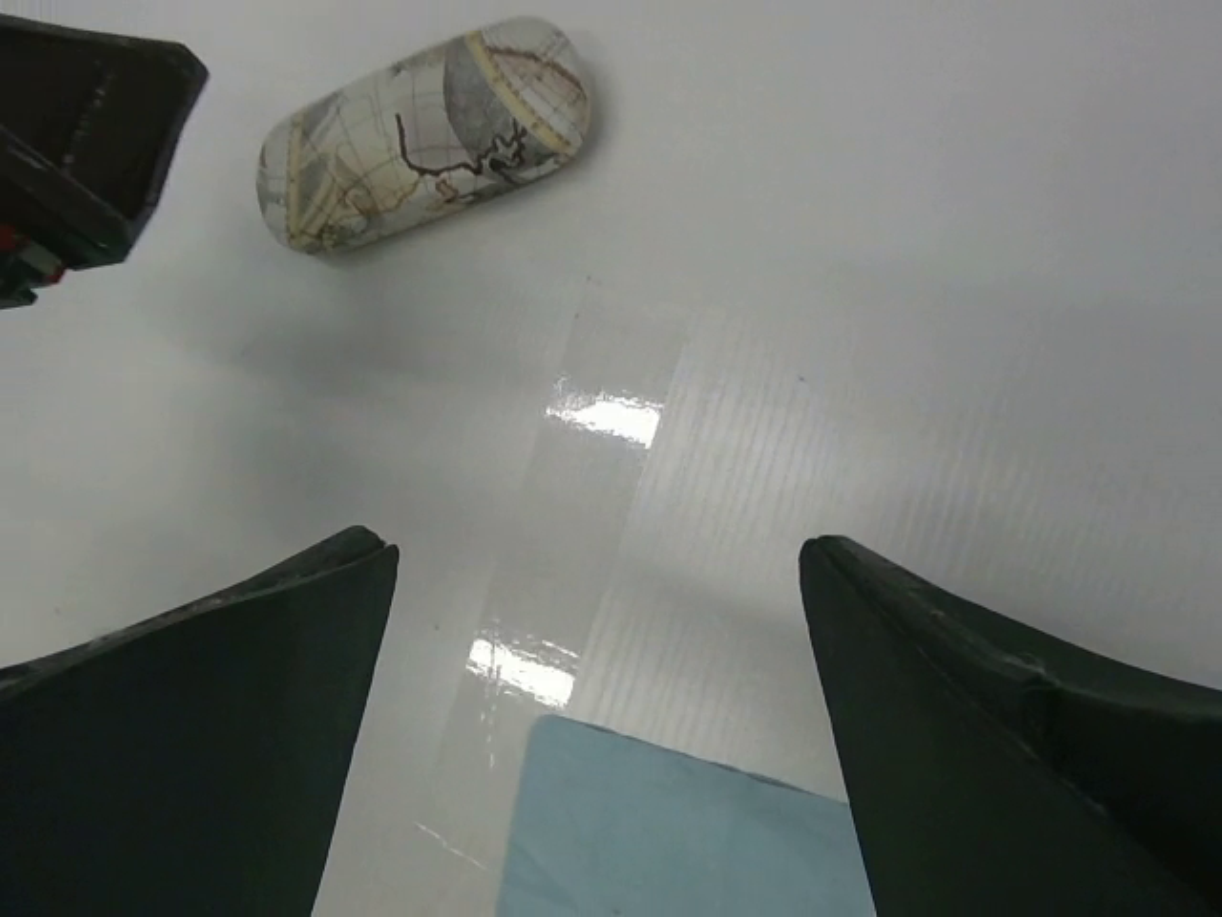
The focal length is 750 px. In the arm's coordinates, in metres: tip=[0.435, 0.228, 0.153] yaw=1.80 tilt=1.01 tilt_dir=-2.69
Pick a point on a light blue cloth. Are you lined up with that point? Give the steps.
Light blue cloth: at (631, 830)
Spot straight below the gripper: (722, 539)
Gap right in the image: about -0.036 m
Gap up in the image: about -0.110 m
Image right, in the arm's axes = (cos(yaw), sin(yaw)) = (cos(1.80), sin(1.80)) = (-0.227, 0.974)
Image up, in the arm's axes = (-sin(yaw), cos(yaw)) = (-0.974, -0.227)
Move = gap right * image right + gap up * image up = -0.036 * (-0.227, 0.974) + (-0.110) * (-0.974, -0.227) = (0.115, -0.010) m
Target = tip + move = (0.435, 0.228) + (0.115, -0.010) = (0.550, 0.218) m
Length of the move = sqrt(0.115^2 + (-0.010)^2) = 0.115 m
Lined up (within 0.02 m)? 0.115 >= 0.02, so no
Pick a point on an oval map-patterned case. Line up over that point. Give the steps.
Oval map-patterned case: at (464, 123)
Spot straight below the gripper: (722, 539)
Gap right in the image: about -0.093 m
Gap up in the image: about 0.162 m
Image right, in the arm's axes = (cos(yaw), sin(yaw)) = (cos(1.80), sin(1.80)) = (-0.227, 0.974)
Image up, in the arm's axes = (-sin(yaw), cos(yaw)) = (-0.974, -0.227)
Move = gap right * image right + gap up * image up = -0.093 * (-0.227, 0.974) + 0.162 * (-0.974, -0.227) = (-0.137, -0.127) m
Target = tip + move = (0.435, 0.228) + (-0.137, -0.127) = (0.298, 0.101) m
Length of the move = sqrt((-0.137)^2 + (-0.127)^2) = 0.187 m
Lined up to begin with (within 0.02 m)? 0.187 >= 0.02, so no
